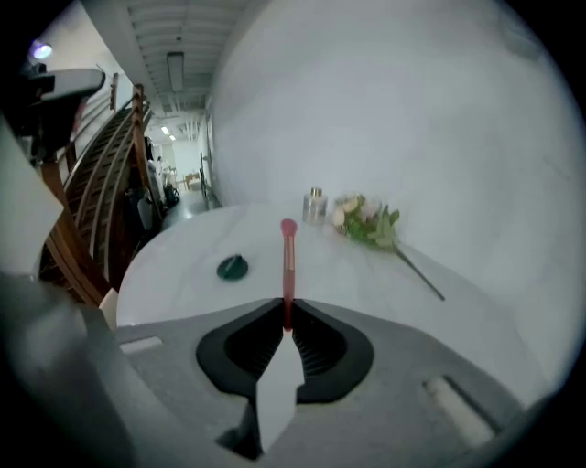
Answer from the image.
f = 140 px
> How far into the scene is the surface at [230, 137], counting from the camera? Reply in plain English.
Roughly 1215 millimetres.
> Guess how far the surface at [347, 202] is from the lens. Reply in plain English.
It's roughly 275 millimetres from the lens.
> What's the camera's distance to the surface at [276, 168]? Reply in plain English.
Roughly 676 millimetres from the viewpoint.
